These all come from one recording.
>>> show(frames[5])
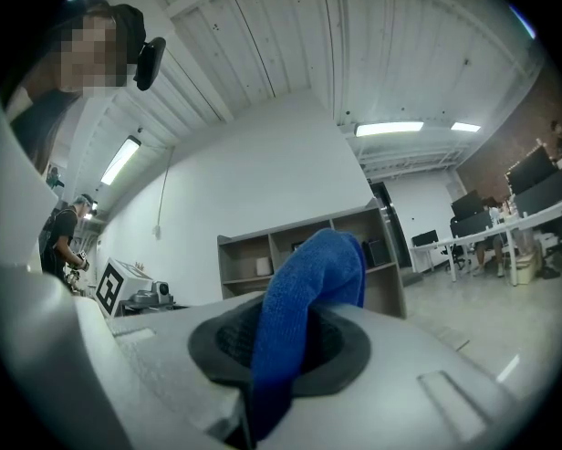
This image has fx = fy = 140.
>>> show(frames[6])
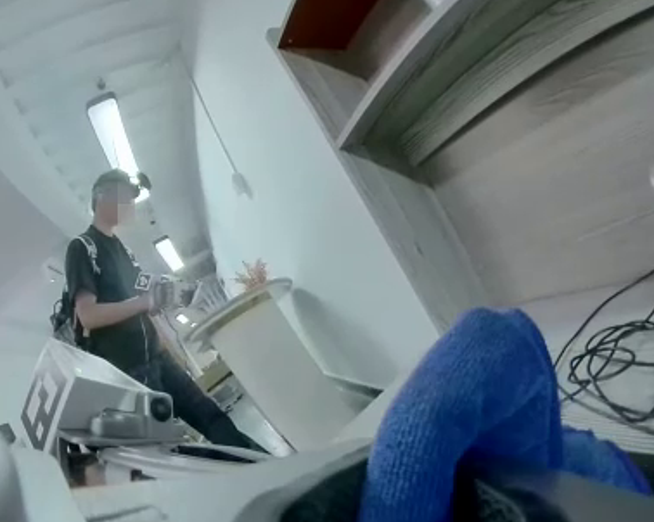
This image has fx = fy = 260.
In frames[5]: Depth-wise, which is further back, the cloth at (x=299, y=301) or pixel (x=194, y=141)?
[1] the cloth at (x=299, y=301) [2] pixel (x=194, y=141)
[2] pixel (x=194, y=141)
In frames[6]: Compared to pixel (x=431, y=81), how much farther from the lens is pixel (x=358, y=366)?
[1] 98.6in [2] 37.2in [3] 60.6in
[2] 37.2in
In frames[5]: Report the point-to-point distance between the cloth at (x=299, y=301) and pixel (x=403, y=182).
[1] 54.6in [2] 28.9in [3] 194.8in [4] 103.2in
[3] 194.8in
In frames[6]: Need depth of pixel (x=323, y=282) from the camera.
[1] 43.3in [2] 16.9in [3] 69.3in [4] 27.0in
[1] 43.3in
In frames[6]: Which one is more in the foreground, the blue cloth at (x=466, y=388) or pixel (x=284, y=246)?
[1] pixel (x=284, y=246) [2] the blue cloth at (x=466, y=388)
[2] the blue cloth at (x=466, y=388)
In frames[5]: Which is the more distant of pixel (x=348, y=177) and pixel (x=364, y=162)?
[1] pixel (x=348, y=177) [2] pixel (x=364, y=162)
[2] pixel (x=364, y=162)
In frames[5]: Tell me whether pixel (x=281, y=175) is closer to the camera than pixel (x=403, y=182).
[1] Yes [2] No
[1] Yes
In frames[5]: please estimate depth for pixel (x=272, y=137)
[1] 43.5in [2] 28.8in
[1] 43.5in
